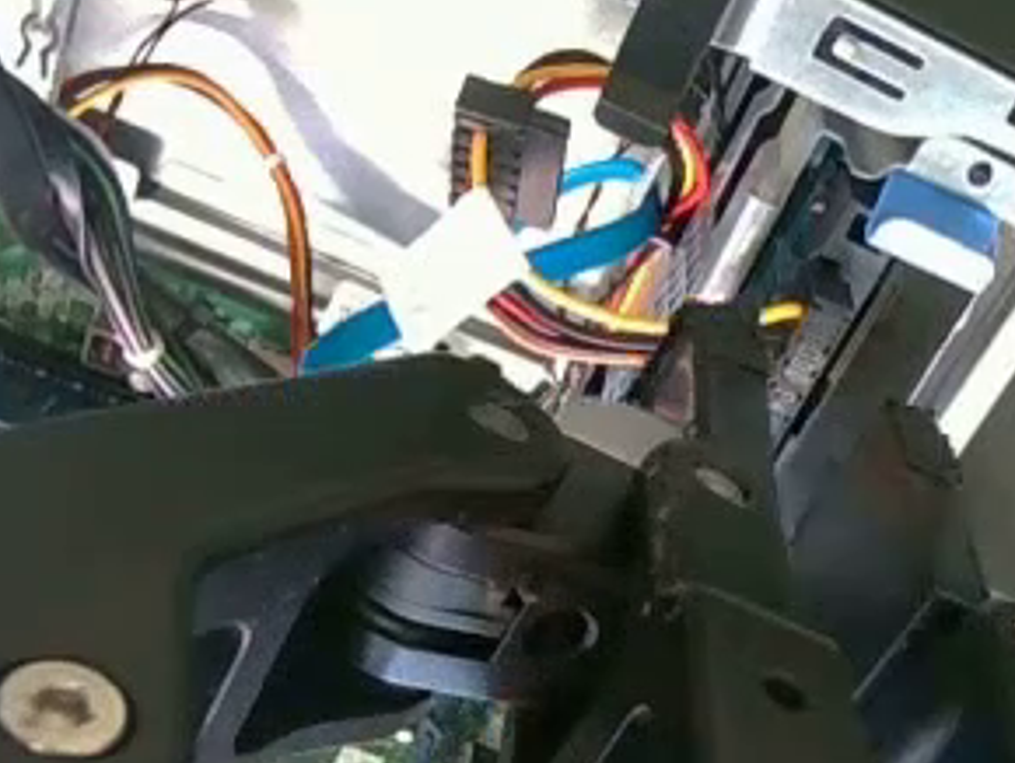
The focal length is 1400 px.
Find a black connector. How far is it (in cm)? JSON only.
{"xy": [526, 141], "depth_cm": 18.4}
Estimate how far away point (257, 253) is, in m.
0.342
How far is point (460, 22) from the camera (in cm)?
31.8
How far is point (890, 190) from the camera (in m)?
0.178
